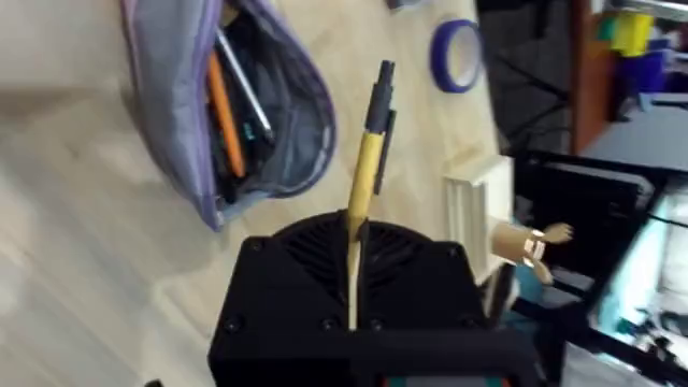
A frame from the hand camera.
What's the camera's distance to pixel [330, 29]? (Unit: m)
The distance between the lens and pixel [330, 29] is 0.402 meters.

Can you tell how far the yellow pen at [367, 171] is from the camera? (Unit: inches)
Looking through the camera, the yellow pen at [367, 171] is about 6.8 inches away.

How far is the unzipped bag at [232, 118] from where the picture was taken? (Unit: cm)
Relative to the camera, the unzipped bag at [232, 118] sits at a depth of 32.7 centimeters.

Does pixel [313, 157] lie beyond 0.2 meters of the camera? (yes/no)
yes

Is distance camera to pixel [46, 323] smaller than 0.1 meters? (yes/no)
no

